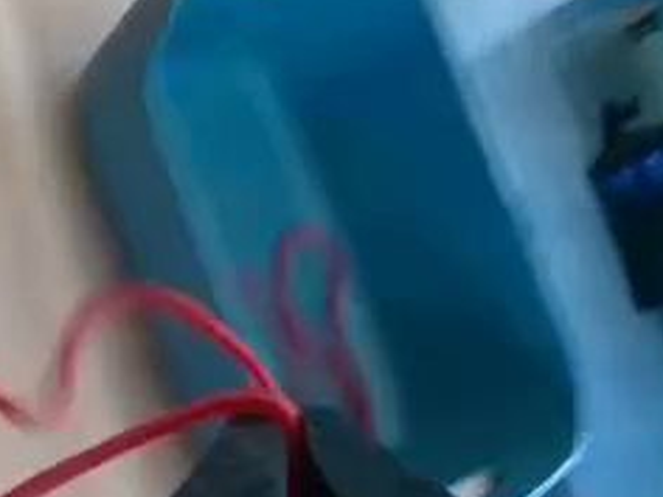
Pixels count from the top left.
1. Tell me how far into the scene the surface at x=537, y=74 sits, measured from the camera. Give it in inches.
Close to 107.4 in.
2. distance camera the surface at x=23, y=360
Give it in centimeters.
Maybe 20.1 cm.
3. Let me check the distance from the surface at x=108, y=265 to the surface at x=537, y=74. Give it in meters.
Estimated: 2.622 m.
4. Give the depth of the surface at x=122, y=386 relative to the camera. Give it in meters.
The depth is 0.219 m.
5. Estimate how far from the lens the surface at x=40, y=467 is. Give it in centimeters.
19.4 cm.
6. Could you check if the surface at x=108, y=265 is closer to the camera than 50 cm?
yes
